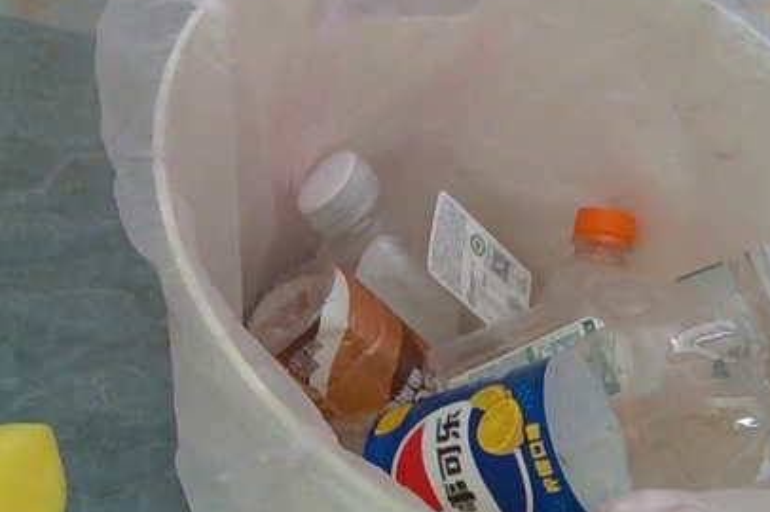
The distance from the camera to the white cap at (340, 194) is 36 cm.
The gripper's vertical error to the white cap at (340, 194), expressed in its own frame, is 10 cm down.
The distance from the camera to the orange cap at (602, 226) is 37 cm.
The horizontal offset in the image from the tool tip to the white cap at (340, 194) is 4 cm to the left.
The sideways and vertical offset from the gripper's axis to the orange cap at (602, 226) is 9 cm to the right and 12 cm down.
